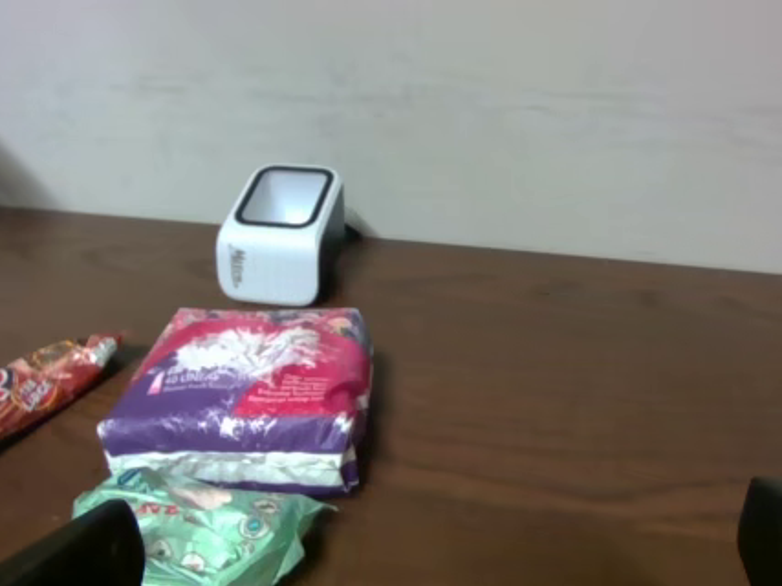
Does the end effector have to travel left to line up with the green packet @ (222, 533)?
Yes.

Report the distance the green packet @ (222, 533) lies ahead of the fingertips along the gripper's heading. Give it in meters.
0.122 m.

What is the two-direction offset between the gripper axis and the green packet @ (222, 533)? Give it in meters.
0.088 m to the left and 0.115 m down.

